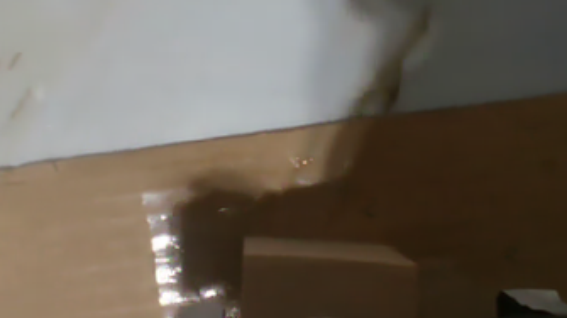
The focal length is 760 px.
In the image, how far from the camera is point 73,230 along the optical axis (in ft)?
0.884

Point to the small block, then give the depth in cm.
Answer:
[329, 290], 22.1 cm

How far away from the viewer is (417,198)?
27.2cm

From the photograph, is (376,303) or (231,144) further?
(231,144)

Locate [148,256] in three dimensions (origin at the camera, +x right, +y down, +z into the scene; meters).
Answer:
(-0.048, 0.035, 0.270)

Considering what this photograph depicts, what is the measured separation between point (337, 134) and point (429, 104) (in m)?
0.034

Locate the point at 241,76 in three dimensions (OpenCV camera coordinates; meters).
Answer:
(-0.015, -0.029, 0.273)

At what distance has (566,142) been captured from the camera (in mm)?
274

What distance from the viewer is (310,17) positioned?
273 mm

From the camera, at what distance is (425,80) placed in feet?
0.903

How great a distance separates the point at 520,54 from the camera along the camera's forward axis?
276 millimetres

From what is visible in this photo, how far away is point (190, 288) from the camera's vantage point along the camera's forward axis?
0.270 meters

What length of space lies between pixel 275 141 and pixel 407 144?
4.6cm

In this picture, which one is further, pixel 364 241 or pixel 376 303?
pixel 364 241

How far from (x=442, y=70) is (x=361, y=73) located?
0.093ft

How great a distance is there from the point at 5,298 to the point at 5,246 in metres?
0.019

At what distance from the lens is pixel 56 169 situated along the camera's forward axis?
0.883 ft
